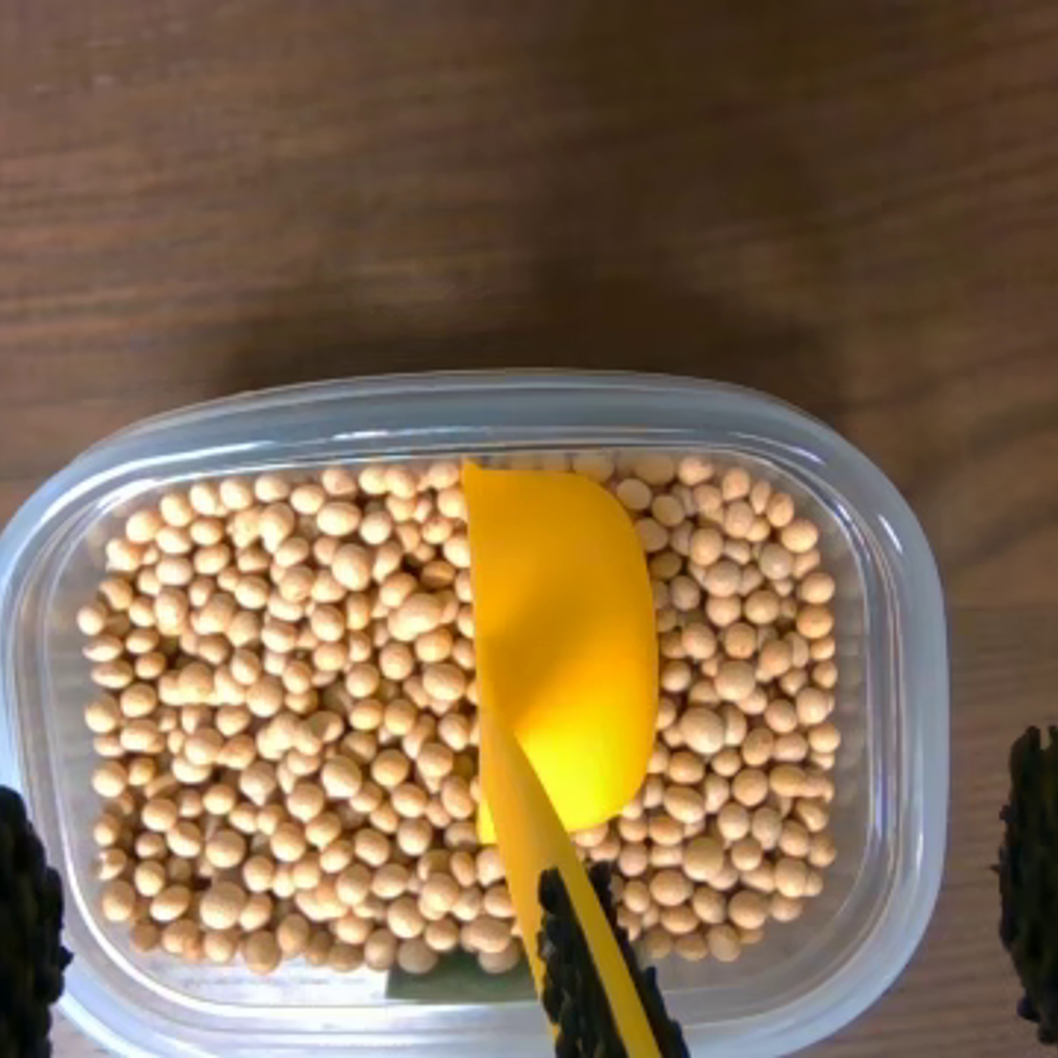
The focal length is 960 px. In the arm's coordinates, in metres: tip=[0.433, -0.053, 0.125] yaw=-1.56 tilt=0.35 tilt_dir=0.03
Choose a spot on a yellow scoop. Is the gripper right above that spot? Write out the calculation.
Yellow scoop: pixel (559, 574)
Spot straight below the gripper: (499, 741)
Offset right in the picture ~ 0.009 m
Offset up in the picture ~ 0.023 m
Picture right, in the arm's axes = (cos(yaw), sin(yaw)) = (cos(-1.56), sin(-1.56)) = (0.011, -1.000)
Picture up, in the arm's axes = (-sin(yaw), cos(yaw)) = (1.000, 0.011)
Move = offset right * picture right + offset up * picture up = 0.009 * (0.011, -1.000) + 0.023 * (1.000, 0.011) = (0.023, -0.009) m
Goal = tip + move = (0.433, -0.053) + (0.023, -0.009) = (0.456, -0.062) m
Distance to move = sqrt(0.023**2 + (-0.009)**2) = 0.025 m
Lined up (within 0.02 m)? 0.025 >= 0.02, so no
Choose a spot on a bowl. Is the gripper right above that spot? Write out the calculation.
Bowl: pixel (157, 1003)
Spot straight below the gripper: (499, 741)
Offset right in the picture ~ -0.062 m
Offset up in the picture ~ -0.057 m
Picture right, in the arm's axes = (cos(yaw), sin(yaw)) = (cos(-1.56), sin(-1.56)) = (0.011, -1.000)
Picture up, in the arm's axes = (-sin(yaw), cos(yaw)) = (1.000, 0.011)
Move = offset right * picture right + offset up * picture up = -0.062 * (0.011, -1.000) + (-0.057) * (1.000, 0.011) = (-0.058, 0.061) m
Goal = tip + move = (0.433, -0.053) + (-0.058, 0.061) = (0.375, 0.008) m
Distance to move = sqrt((-0.058)**2 + 0.061**2) = 0.084 m
Lined up (within 0.02 m)? 0.084 >= 0.02, so no
